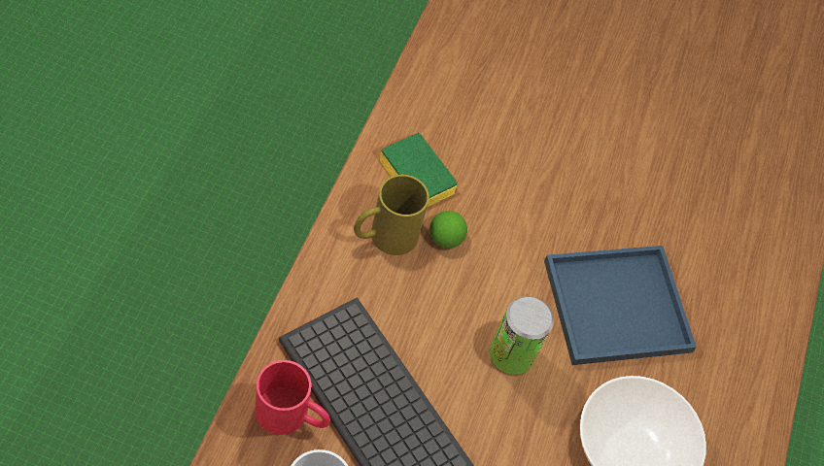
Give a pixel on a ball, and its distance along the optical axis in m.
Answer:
(448, 229), 1.661 m

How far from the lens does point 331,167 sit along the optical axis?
286.9 centimetres

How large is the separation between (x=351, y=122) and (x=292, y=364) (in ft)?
5.065

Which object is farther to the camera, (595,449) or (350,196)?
(350,196)

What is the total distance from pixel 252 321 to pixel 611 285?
113.2 centimetres

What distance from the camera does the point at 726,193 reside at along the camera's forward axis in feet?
6.022

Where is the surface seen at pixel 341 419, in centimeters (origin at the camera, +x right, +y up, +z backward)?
(-9.5, -25.2, -151.8)

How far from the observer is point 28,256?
2.616m

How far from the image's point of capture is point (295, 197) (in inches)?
110.45

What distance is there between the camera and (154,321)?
8.443 feet

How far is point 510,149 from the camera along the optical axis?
1.822m

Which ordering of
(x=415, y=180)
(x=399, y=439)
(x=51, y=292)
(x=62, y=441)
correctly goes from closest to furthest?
(x=399, y=439) < (x=415, y=180) < (x=62, y=441) < (x=51, y=292)

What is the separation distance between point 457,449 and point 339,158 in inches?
57.85

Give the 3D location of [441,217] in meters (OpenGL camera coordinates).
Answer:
(0.044, 0.022, -1.669)

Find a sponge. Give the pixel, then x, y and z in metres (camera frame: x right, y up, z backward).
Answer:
(419,165), at (0.011, 0.104, -1.740)

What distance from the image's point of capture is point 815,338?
9.183ft

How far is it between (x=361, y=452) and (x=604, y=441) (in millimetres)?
342

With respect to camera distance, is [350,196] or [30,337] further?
[30,337]

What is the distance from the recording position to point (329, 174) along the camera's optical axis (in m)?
2.857
